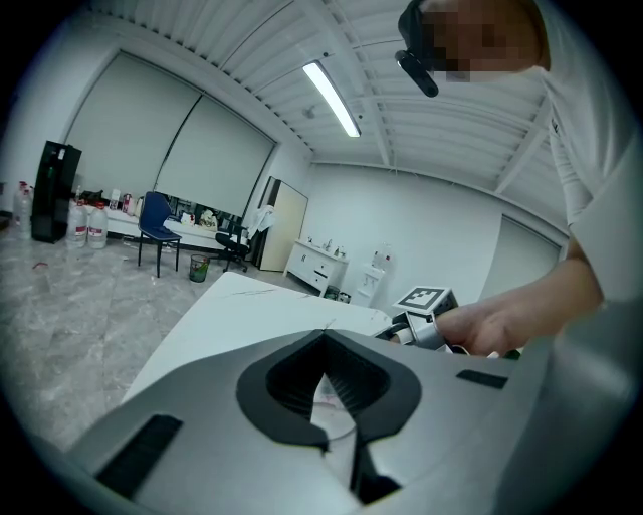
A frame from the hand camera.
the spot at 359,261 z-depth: 295.5 cm
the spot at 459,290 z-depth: 200.6 cm
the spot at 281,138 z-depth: 285.2 cm
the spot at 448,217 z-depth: 218.4 cm
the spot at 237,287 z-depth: 43.3 cm
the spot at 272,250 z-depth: 314.3 cm
